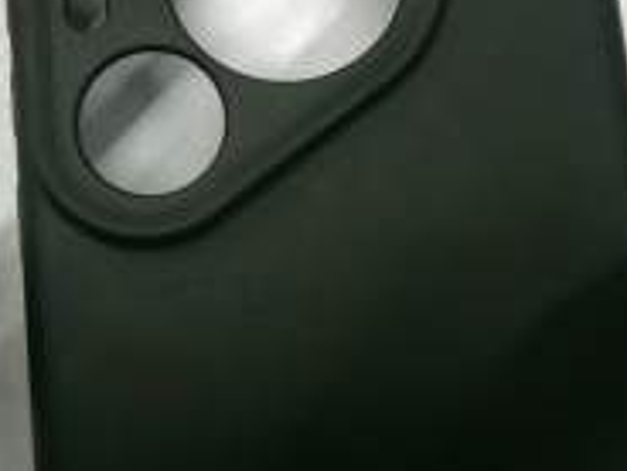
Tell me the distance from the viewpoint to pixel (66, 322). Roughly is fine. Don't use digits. Nine centimetres.
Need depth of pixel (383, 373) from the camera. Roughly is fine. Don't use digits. Ten centimetres.
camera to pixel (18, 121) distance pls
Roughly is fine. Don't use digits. Nine centimetres.
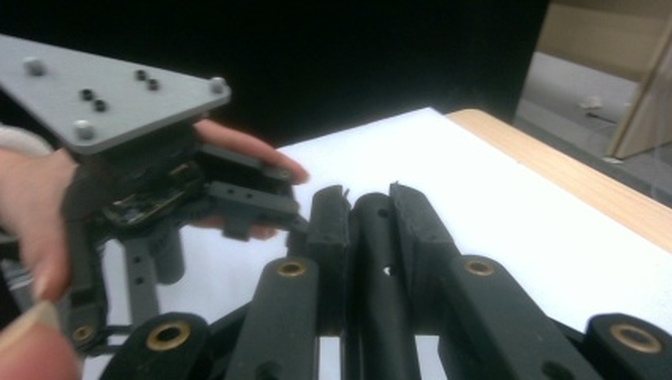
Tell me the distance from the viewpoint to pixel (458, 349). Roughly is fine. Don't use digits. Six centimetres.
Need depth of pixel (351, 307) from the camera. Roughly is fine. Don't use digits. Eight centimetres.
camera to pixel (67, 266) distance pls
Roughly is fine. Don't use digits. Fourteen centimetres.
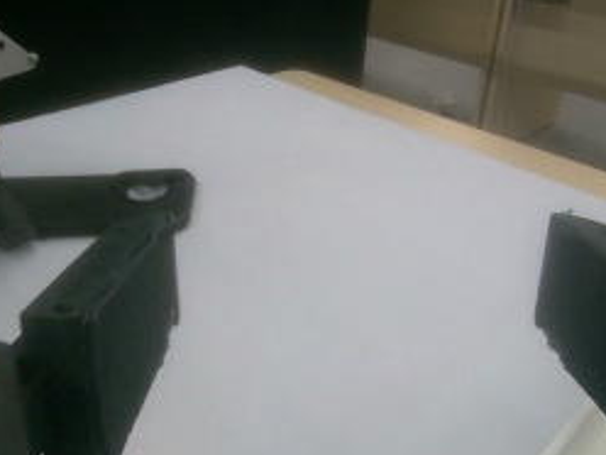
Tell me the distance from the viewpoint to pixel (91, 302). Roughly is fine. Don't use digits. Seven centimetres.
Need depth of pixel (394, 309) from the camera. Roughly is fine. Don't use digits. Thirty-one centimetres.
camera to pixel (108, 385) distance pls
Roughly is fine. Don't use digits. Seven centimetres.
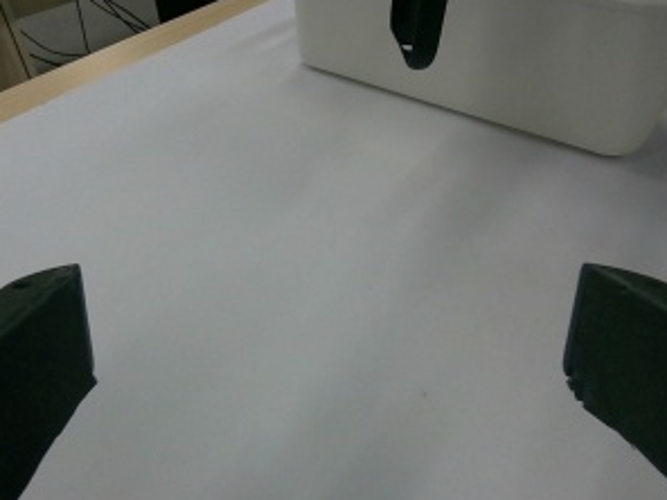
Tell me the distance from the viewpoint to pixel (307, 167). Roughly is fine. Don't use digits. Thirty-two centimetres.
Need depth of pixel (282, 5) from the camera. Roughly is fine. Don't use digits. Fifty-four centimetres.
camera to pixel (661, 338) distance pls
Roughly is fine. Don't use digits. Eight centimetres.
